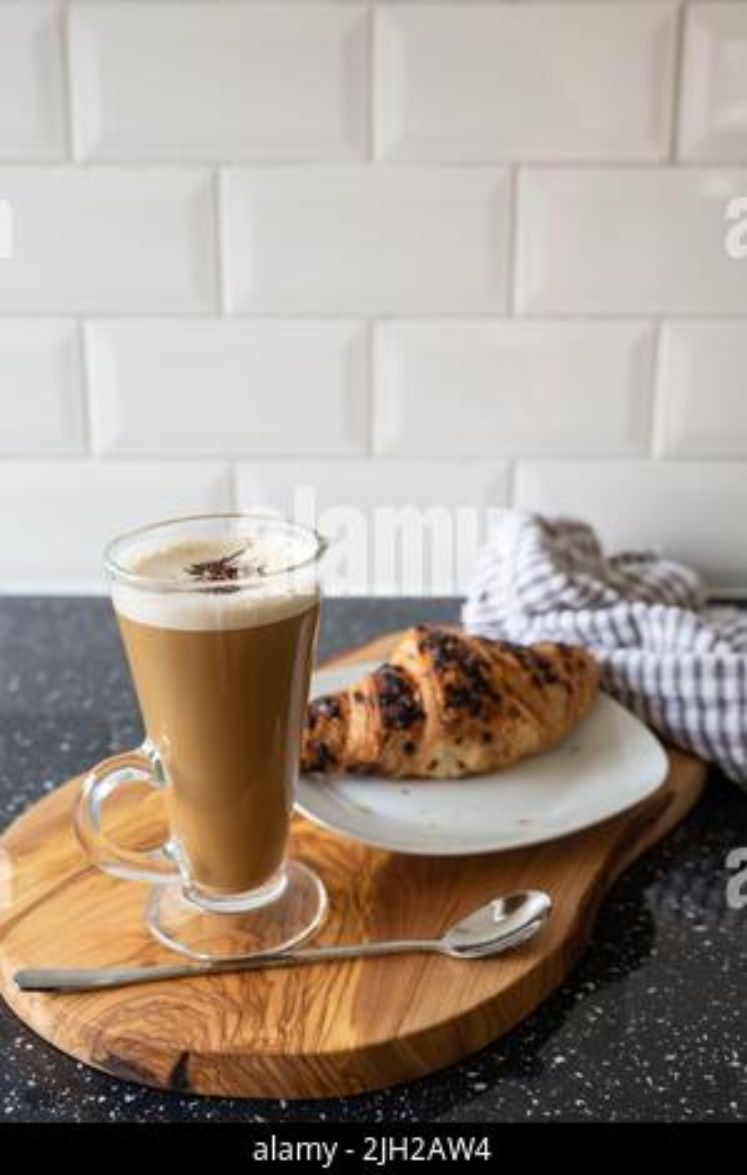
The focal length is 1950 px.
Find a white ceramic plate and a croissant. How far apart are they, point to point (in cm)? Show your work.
White ceramic plate: pixel (493, 798), depth ≈ 78.1 cm
Croissant: pixel (450, 708), depth ≈ 78.1 cm
Offset across the image ≈ 4.0 cm
Depth offset = 78.1 − 78.1 = 0.0 cm
Total distance = √(offset across the image² + depth offset²) = √(4.0² + 0.0²) = 4.0 cm
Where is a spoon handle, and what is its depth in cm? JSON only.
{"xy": [203, 968], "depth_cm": 68.4}
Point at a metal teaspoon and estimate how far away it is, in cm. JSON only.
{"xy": [458, 941], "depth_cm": 69.2}
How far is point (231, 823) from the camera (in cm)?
71.5
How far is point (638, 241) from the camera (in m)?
0.983
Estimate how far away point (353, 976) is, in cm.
68.3
